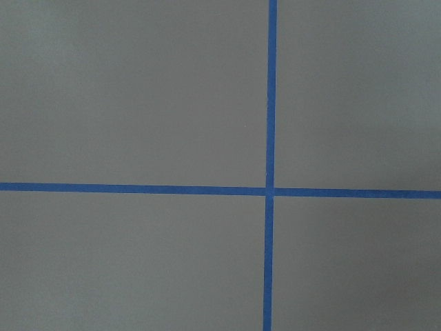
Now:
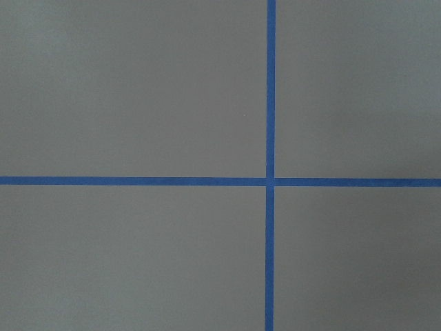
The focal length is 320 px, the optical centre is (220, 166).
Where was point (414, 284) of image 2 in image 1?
[409, 293]
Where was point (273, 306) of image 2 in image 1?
[271, 313]
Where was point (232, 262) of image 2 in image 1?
[231, 270]
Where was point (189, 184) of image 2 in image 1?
[190, 193]
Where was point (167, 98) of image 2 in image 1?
[169, 108]
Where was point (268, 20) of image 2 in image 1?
[270, 33]
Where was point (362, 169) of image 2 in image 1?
[360, 180]
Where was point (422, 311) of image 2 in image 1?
[416, 320]
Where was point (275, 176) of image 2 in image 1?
[275, 186]
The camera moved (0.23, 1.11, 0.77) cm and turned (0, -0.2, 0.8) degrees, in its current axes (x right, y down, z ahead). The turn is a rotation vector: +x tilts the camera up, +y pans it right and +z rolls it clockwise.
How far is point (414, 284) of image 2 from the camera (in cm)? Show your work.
In image 1: (409, 293)
Lens distortion: small
Corrected for the turn = (409, 293) rotated by (0, 0.2, -0.8) degrees = (412, 291)
Parallax in y = 291 - 284 = 7 px, too small to triangulate
Estimated depth ~ 38.0 cm
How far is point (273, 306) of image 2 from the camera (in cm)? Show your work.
In image 1: (271, 313)
Lens distortion: small
Corrected for the turn = (271, 313) rotated by (0, 0.2, -0.8) degrees = (274, 312)
Parallax in y = 312 - 306 = 6 px, too small to triangulate
Estimated depth ~ 38.3 cm
